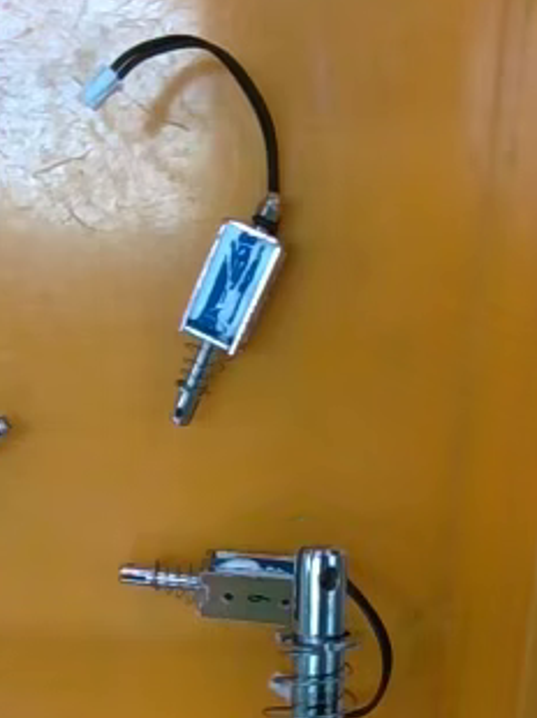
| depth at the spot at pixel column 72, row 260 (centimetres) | 23.9 |
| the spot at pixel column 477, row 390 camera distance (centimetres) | 23.8 |
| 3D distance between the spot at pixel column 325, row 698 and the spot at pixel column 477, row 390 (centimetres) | 15.3 |
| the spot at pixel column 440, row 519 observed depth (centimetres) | 24.8 |
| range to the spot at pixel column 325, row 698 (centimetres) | 9.6 |
